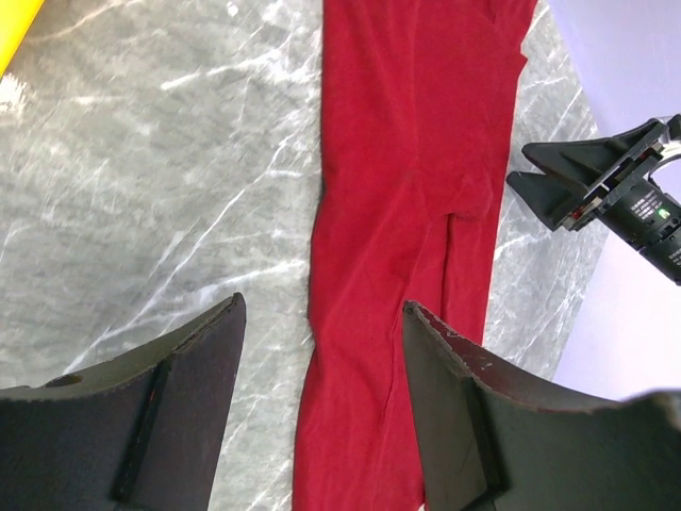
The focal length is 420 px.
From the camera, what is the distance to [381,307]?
1.285 feet

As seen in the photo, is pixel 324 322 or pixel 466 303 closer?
pixel 324 322

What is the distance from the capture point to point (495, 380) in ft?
0.258

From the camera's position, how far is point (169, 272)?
262 mm

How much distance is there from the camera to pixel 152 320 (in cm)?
26.2

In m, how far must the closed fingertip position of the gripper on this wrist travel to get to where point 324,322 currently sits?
0.196

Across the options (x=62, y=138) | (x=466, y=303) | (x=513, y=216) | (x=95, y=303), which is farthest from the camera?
(x=513, y=216)

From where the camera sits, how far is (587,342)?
0.763 m

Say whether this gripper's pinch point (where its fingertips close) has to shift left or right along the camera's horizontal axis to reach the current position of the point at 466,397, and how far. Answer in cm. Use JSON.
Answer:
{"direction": "right", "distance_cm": 2.9}

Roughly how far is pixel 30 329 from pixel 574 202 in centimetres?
50.6

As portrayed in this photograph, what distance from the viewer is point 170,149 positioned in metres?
0.246

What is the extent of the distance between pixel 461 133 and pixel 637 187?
7.10 inches

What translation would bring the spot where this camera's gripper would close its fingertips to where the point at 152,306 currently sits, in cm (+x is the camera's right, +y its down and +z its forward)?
(-11.1, 1.2, 11.0)

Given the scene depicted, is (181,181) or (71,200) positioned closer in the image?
(71,200)

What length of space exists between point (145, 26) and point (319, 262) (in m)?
0.192

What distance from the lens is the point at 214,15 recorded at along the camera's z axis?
245 millimetres

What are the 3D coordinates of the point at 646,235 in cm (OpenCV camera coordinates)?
(30.2, -2.2, 40.5)

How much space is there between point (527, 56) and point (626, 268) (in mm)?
501

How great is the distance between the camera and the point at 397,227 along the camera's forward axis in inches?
14.62

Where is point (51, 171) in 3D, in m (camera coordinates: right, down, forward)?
(-0.147, -0.044, 0.211)

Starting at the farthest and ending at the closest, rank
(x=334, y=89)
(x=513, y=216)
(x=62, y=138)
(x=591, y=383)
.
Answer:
(x=591, y=383)
(x=513, y=216)
(x=334, y=89)
(x=62, y=138)

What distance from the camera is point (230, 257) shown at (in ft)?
0.943

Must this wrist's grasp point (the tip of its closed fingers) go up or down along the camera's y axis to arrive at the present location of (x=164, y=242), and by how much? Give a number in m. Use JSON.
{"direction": "up", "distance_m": 0.028}

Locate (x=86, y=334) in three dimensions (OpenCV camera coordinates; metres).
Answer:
(-0.146, 0.044, 0.238)

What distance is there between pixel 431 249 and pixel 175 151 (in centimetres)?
26.7

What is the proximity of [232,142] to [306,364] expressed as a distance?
192 mm

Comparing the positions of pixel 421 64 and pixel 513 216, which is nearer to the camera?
pixel 421 64
